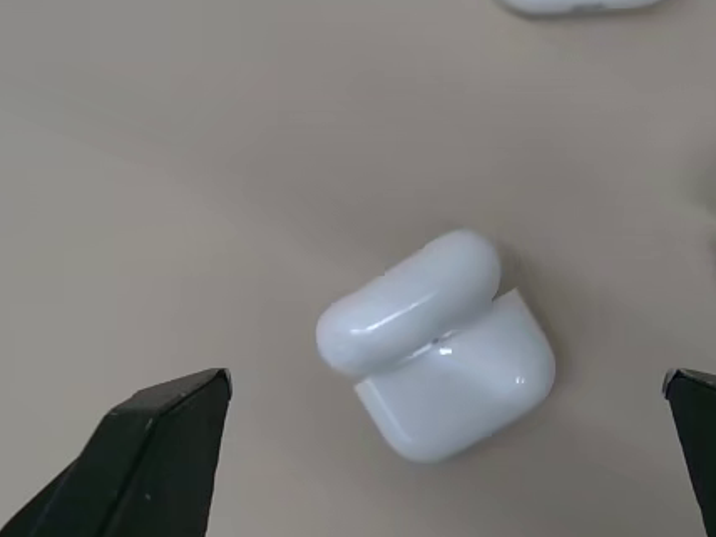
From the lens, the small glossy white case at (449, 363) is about 15 cm away.
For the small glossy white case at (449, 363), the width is 4 cm.
